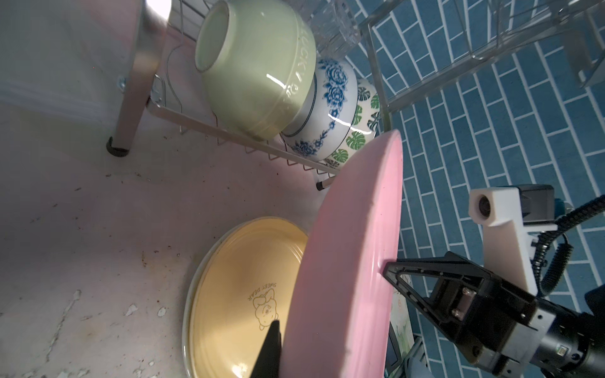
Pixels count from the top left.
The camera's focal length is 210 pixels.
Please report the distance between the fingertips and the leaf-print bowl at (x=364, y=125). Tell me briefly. Around 251 mm, I'd say.
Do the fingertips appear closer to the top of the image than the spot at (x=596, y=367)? Yes.
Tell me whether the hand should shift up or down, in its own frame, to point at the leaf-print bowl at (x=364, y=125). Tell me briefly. Go up.
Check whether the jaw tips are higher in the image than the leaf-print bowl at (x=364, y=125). No.
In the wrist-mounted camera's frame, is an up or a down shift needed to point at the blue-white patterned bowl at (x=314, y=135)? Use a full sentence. Go up to aim at the blue-white patterned bowl at (x=314, y=135).
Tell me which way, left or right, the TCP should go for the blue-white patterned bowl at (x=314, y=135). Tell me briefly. Should be right.
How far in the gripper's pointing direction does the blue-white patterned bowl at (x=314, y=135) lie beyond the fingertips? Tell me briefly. About 190 mm, forward only.
